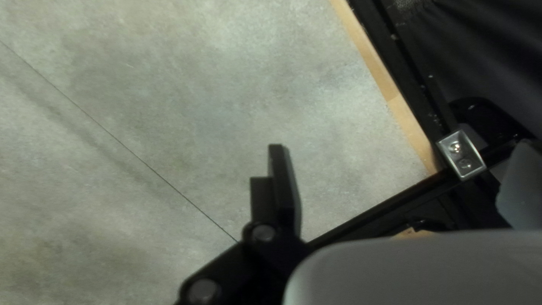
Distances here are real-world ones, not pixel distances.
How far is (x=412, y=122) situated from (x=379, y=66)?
0.171ft

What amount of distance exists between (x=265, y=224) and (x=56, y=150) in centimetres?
21.7

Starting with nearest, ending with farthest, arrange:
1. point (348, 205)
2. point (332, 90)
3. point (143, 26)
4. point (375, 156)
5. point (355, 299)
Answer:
point (355, 299) < point (143, 26) < point (332, 90) < point (375, 156) < point (348, 205)

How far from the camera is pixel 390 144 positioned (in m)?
0.287

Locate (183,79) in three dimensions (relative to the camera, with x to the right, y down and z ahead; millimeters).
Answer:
(-55, -46, 245)

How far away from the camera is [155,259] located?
1.110 ft

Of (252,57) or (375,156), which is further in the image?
(375,156)

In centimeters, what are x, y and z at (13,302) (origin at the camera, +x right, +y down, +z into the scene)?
(-24.0, 14.0, 35.6)

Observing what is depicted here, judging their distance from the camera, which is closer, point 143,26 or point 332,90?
point 143,26

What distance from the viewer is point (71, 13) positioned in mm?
216

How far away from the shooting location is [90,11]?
0.217m

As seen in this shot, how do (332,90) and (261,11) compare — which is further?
(332,90)

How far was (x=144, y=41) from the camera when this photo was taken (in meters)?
0.229

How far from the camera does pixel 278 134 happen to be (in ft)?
0.899

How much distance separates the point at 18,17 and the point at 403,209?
286 mm

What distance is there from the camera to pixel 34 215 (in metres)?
0.298

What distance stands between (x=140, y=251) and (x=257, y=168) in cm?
13.2

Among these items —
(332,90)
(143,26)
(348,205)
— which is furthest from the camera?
(348,205)

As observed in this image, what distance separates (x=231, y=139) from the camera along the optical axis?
0.273 m

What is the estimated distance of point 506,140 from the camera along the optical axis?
0.295 m

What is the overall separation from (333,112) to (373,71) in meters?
0.037

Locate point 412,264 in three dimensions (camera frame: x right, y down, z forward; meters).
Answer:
(0.027, 0.022, 0.077)
